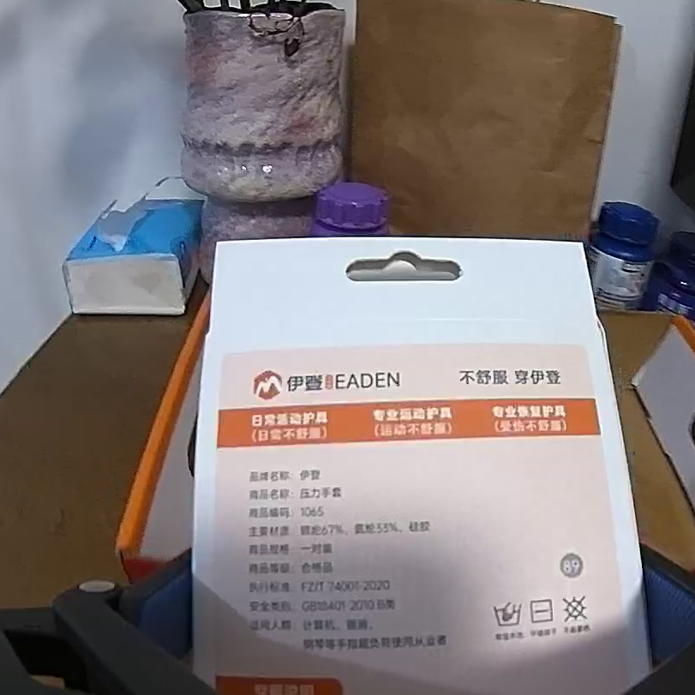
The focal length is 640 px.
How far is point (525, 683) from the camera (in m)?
0.112
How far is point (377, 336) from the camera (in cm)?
13.7
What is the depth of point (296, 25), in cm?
38.4
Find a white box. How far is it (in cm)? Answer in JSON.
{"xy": [413, 473], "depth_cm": 12.6}
